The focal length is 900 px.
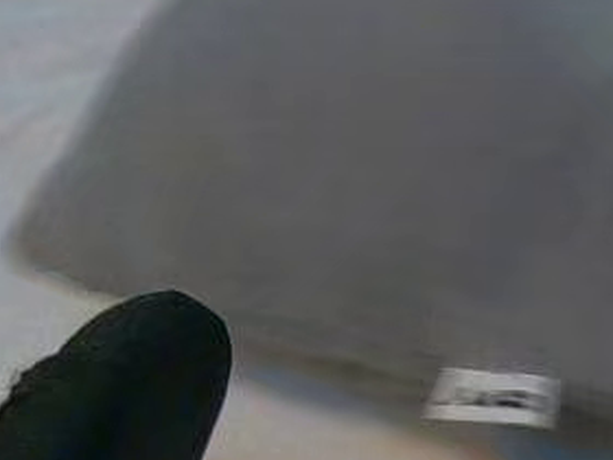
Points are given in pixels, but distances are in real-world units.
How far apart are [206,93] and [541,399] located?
0.399 ft

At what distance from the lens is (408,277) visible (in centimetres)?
21.8

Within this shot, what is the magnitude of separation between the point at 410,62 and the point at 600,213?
5.8 centimetres

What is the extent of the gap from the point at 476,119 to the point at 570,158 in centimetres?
2.4

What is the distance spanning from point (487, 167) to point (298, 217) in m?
0.05

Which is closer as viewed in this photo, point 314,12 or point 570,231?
point 570,231

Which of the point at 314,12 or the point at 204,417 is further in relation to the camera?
the point at 314,12

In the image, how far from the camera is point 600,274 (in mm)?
193

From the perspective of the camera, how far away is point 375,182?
0.716ft

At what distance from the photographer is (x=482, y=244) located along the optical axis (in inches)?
8.15

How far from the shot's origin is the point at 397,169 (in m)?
0.21

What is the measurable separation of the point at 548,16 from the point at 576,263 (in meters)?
0.06

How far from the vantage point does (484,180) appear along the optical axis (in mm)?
206

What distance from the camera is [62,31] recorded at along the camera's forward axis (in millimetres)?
555

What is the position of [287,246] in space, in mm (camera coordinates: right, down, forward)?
(-5, 5, 237)

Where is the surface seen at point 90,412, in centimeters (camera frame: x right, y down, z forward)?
(-1.7, 1.5, 7.4)

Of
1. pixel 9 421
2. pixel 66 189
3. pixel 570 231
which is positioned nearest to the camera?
pixel 9 421

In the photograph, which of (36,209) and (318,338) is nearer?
(318,338)

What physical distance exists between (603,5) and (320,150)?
7.5 centimetres

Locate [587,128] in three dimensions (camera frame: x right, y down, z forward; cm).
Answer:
(6.3, -2.3, 19.8)

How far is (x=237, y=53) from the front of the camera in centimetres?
25.0

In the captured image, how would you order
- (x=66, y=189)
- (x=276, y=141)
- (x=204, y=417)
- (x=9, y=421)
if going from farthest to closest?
(x=66, y=189), (x=276, y=141), (x=204, y=417), (x=9, y=421)

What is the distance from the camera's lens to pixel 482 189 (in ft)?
0.68
